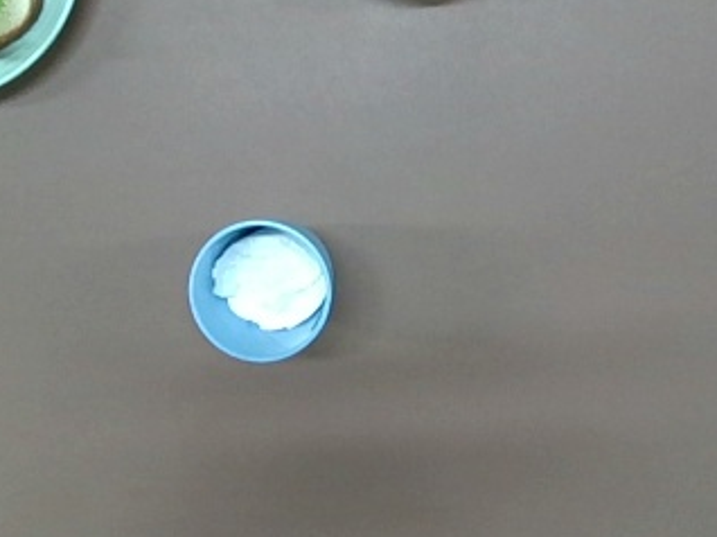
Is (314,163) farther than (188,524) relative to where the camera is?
No

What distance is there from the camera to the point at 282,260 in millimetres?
562

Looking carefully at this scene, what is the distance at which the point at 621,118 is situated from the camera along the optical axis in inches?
22.06

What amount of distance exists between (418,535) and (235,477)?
132 millimetres

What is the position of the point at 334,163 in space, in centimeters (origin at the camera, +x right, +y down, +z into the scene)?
(-1.5, -6.9, 57.5)

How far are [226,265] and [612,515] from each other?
31.2cm

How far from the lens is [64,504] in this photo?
616mm

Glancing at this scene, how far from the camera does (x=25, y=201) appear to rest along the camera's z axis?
0.59 metres

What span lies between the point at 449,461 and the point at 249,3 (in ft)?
1.09

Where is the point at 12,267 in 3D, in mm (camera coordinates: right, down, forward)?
(-233, -1, 594)

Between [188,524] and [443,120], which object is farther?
[188,524]

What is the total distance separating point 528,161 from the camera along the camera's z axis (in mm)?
567

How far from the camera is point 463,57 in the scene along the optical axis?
561 mm

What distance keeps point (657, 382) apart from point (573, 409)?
5.9 cm

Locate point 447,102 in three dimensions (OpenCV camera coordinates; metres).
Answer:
(0.058, -0.108, 0.565)

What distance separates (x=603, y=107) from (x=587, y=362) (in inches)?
6.66

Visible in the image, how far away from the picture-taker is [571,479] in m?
0.59

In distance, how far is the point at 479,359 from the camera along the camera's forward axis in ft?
1.93

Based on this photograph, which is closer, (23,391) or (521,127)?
(521,127)

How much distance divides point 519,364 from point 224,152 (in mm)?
242

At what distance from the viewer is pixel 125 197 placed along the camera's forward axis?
23.01 inches
